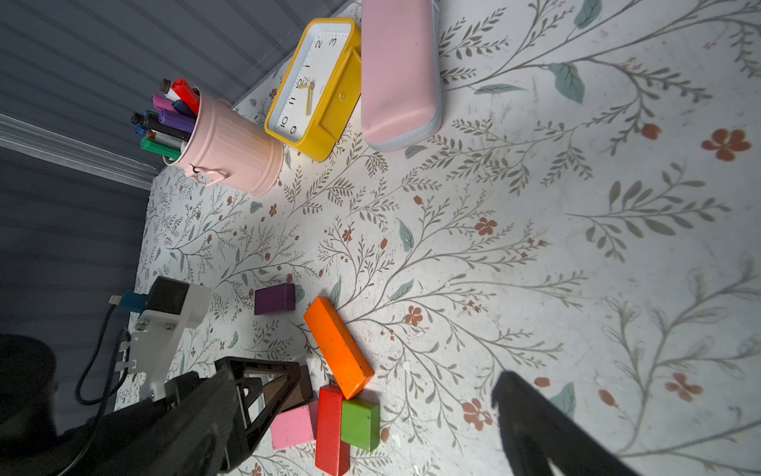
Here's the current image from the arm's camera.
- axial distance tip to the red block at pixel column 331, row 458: 6 centimetres
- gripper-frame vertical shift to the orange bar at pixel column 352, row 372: down by 12 centimetres
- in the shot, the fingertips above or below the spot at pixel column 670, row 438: above
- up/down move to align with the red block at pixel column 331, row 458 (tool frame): down by 18 centimetres
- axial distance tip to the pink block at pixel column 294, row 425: 9 centimetres
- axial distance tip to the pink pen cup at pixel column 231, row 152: 27 centimetres
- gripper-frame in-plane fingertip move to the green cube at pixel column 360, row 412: left by 1 centimetre, down by 14 centimetres
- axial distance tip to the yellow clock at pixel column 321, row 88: 29 centimetres
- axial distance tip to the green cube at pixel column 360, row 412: 7 centimetres
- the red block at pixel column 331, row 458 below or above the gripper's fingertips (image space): below
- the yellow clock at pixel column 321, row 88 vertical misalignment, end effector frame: up by 9 centimetres
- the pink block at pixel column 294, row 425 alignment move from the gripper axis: left by 7 centimetres, then down by 18 centimetres
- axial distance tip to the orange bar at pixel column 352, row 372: 10 centimetres
